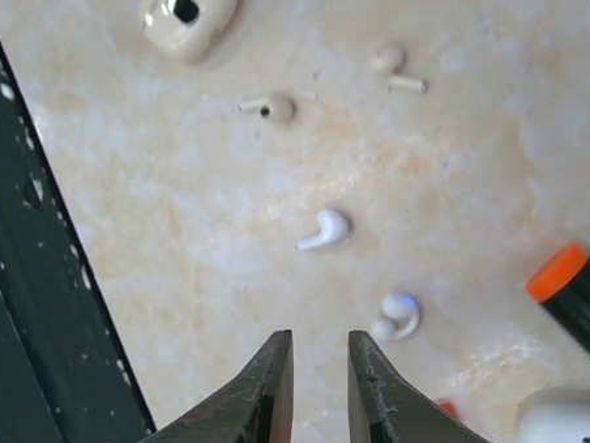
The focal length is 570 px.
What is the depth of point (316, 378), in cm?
32.4
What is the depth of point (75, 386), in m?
0.363
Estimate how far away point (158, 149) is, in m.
0.330
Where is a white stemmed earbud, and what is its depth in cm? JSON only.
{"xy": [333, 225], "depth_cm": 30.0}
